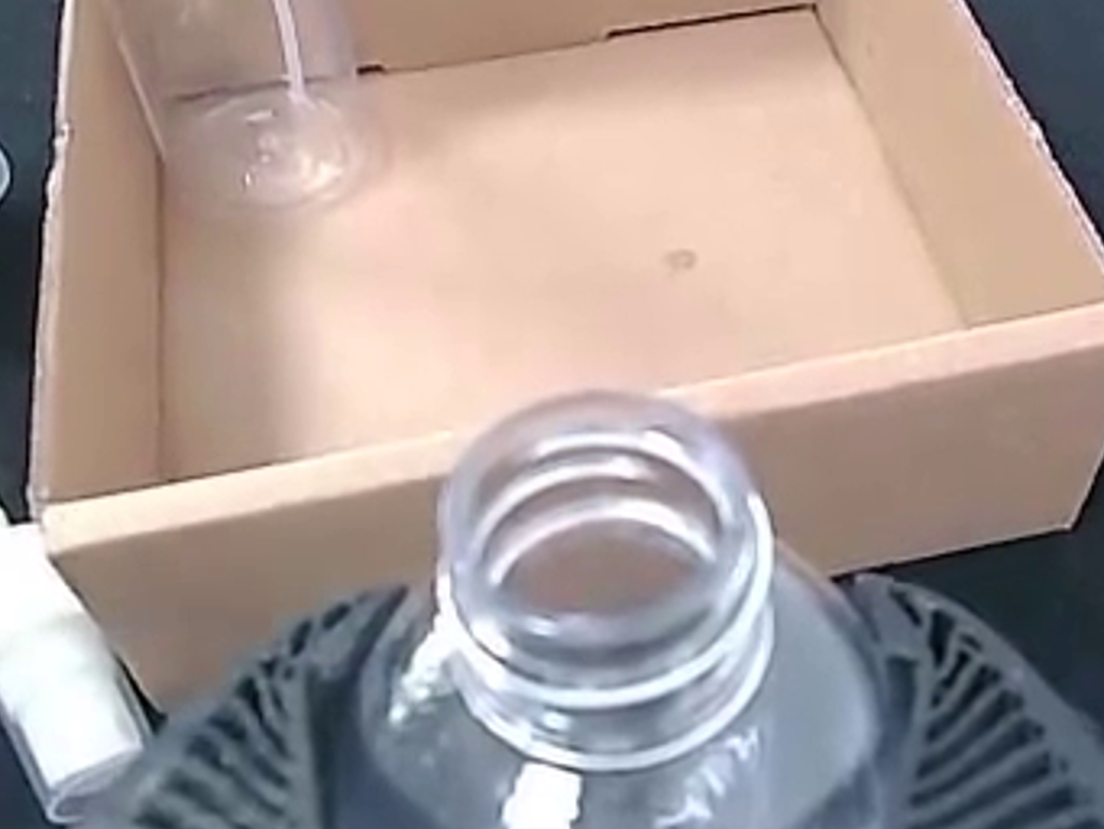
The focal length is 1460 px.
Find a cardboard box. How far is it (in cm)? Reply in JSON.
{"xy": [720, 150], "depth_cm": 28.5}
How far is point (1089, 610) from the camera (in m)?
0.229
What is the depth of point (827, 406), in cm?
19.4
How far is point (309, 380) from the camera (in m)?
0.258
